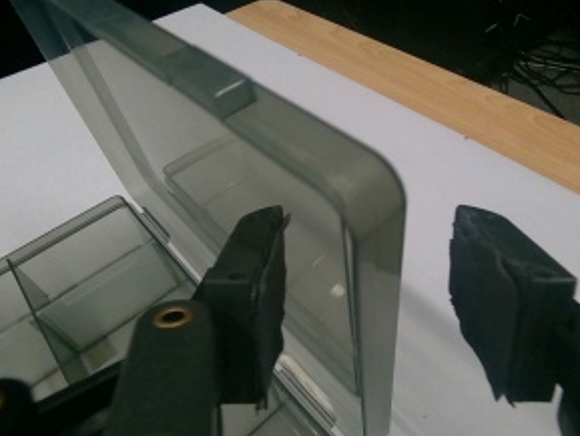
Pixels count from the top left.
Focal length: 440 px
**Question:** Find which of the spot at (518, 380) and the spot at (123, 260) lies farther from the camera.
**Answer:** the spot at (123, 260)

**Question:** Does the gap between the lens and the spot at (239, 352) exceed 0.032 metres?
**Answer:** yep

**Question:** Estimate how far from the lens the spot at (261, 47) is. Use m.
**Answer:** roughly 0.459 metres

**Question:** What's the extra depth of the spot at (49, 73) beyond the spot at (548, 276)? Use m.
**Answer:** roughly 0.402 metres

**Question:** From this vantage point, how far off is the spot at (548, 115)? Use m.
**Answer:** roughly 0.353 metres

